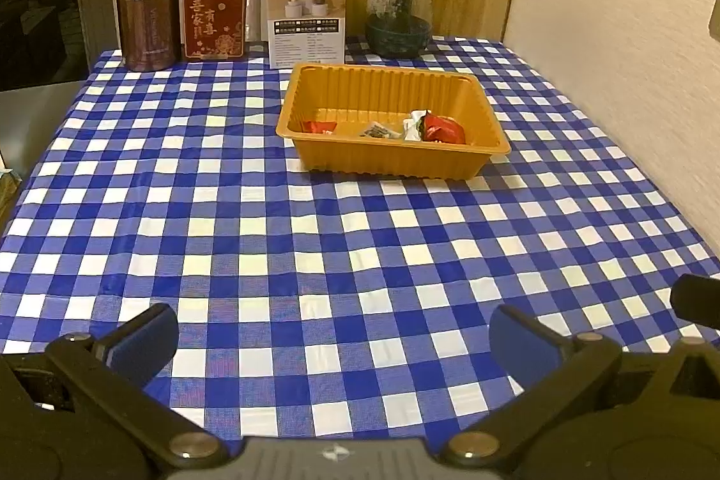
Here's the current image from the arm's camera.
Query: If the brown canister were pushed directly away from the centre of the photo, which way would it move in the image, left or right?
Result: Left
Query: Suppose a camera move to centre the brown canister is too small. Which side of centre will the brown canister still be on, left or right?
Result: Left
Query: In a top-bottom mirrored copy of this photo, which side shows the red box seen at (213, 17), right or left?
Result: Left
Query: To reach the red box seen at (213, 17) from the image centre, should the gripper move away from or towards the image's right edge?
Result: Away from
